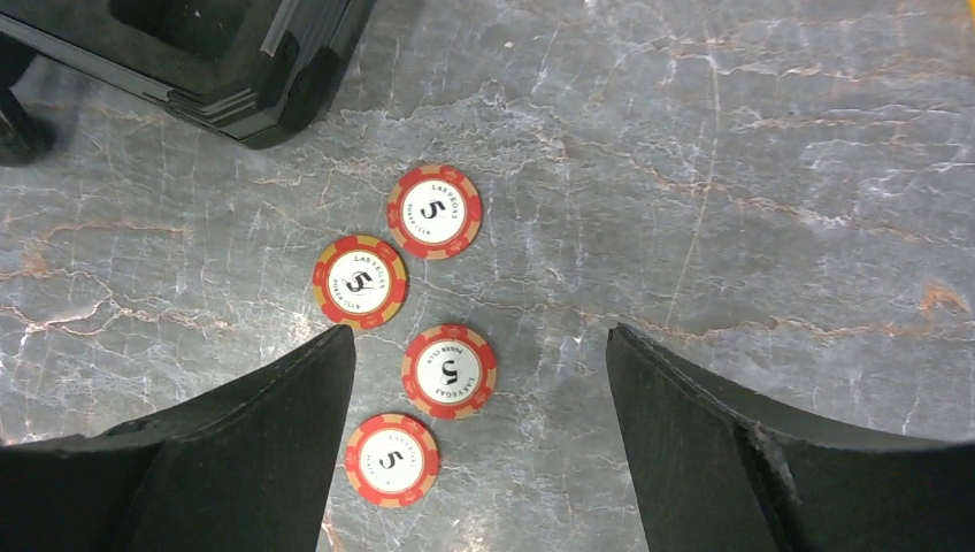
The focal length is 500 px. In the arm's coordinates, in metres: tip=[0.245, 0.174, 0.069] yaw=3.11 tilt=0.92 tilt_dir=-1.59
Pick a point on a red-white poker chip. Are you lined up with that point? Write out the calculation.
Red-white poker chip: at (435, 212)
Where the gripper would land, going straight down: (485, 322)
Error right in the picture ≈ -0.020 m
Error up in the picture ≈ 0.046 m
Picture right, in the arm's axes = (cos(yaw), sin(yaw)) = (cos(3.11), sin(3.11)) = (-1.000, 0.032)
Picture up, in the arm's axes = (-sin(yaw), cos(yaw)) = (-0.032, -1.000)
Move = error right × picture right + error up × picture up = -0.020 × (-1.000, 0.032) + 0.046 × (-0.032, -1.000) = (0.019, -0.047) m
Goal = tip + move = (0.245, 0.174) + (0.019, -0.047) = (0.264, 0.127) m
Distance to move = √(0.019² + (-0.047)²) = 0.051 m
Lined up (within 0.02 m)? 0.051 ≥ 0.02, so no
